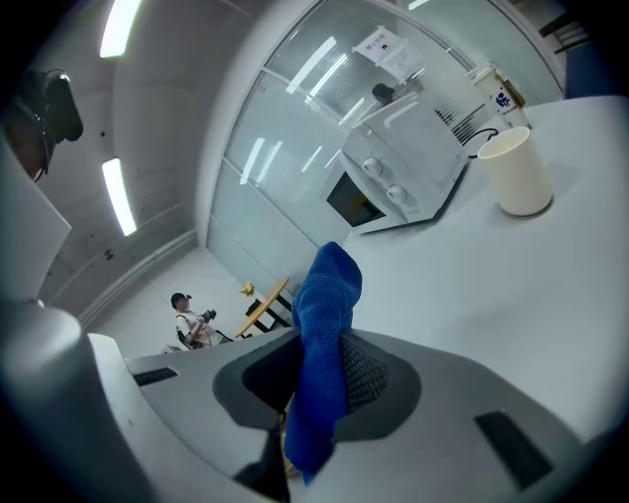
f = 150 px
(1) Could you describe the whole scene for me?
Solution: A gripper holds a blue cloth near a white table with a white microwave and a cream-colored cup on it. Behind the table are glass panels, and a person in a cap is in the background near a wooden table. Long bright lights shine from the ceiling, and the view looks tilted.
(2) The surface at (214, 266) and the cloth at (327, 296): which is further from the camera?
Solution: The surface at (214, 266)
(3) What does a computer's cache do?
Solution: It keeps frequently used data close at hand so the computer can get to it faster.
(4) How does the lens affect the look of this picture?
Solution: Wide fisheye distortion with dark corners
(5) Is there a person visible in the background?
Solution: Yes, someone in a dark cap.
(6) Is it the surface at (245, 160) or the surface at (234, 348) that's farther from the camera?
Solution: The surface at (245, 160)
